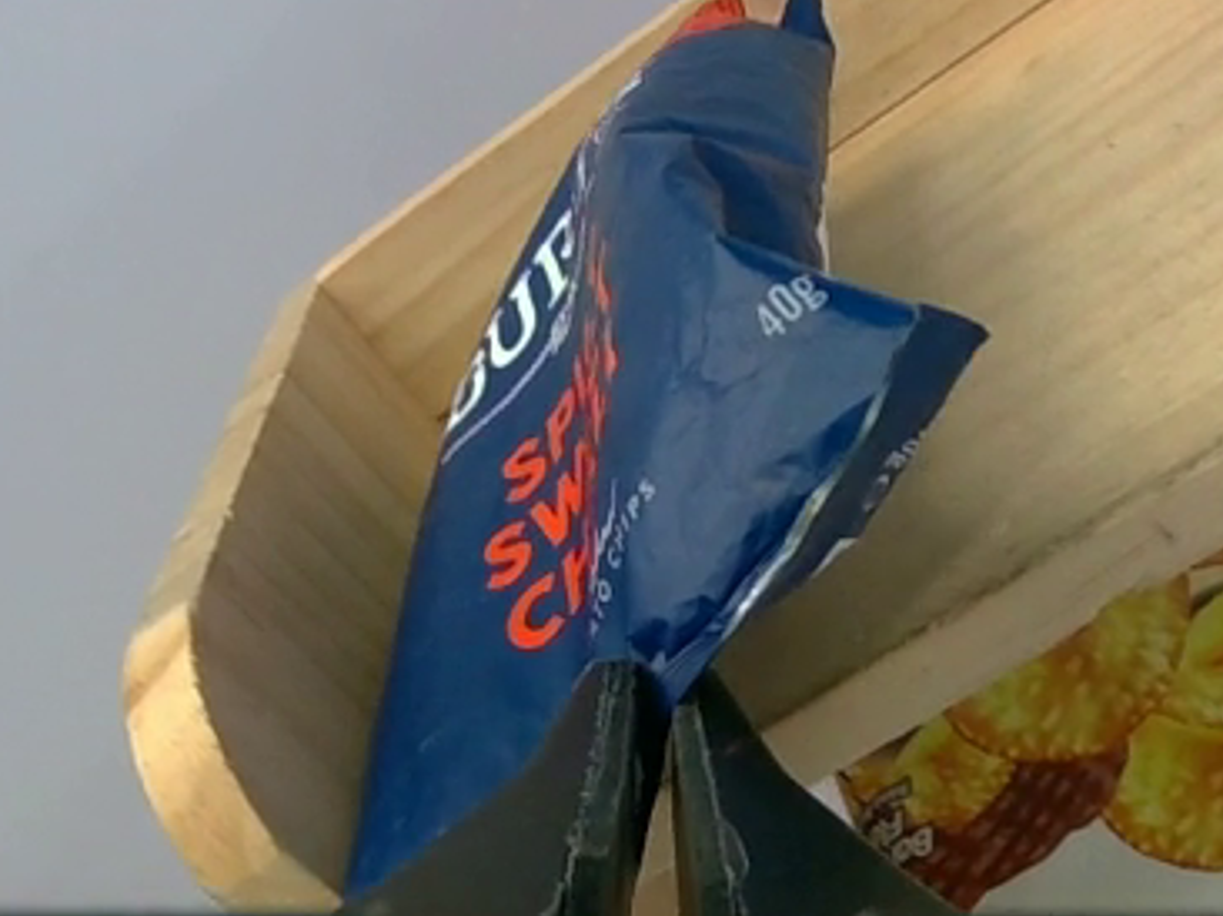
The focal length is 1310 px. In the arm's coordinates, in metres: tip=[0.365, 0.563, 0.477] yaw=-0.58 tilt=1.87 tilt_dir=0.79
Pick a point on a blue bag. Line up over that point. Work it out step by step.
Blue bag: pixel (686, 409)
Spot straight below the gripper: (649, 696)
Offset right in the picture ≈ 0.021 m
Offset up in the picture ≈ 0.009 m
Picture right, in the arm's axes = (cos(yaw), sin(yaw)) = (cos(-0.58), sin(-0.58)) = (0.836, -0.548)
Picture up, in the arm's axes = (-sin(yaw), cos(yaw)) = (0.548, 0.836)
Move = offset right × picture right + offset up × picture up = 0.021 × (0.836, -0.548) + 0.009 × (0.548, 0.836) = (0.022, -0.004) m
New position = tip + move = (0.365, 0.563) + (0.022, -0.004) = (0.387, 0.559) m
Length of the move = √(0.022² + (-0.004)²) = 0.022 m
Lined up before moving (within 0.02 m)? 0.022 ≥ 0.02, so no
